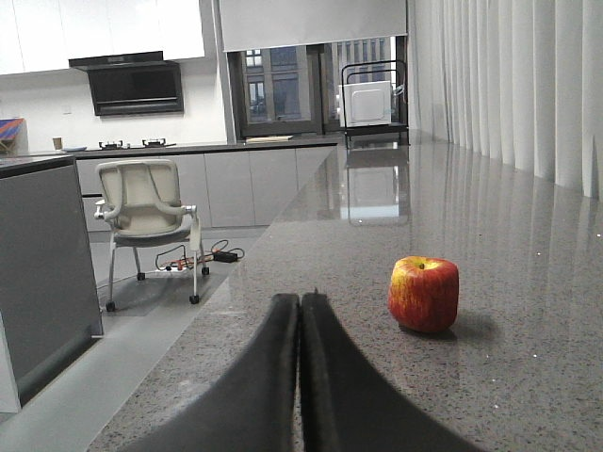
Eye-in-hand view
1. To push the apple out of the shot without it ever being centred, should the camera turn left or right?
Left
2. If the right half of the photo were blacked out, could you still see the apple?
No
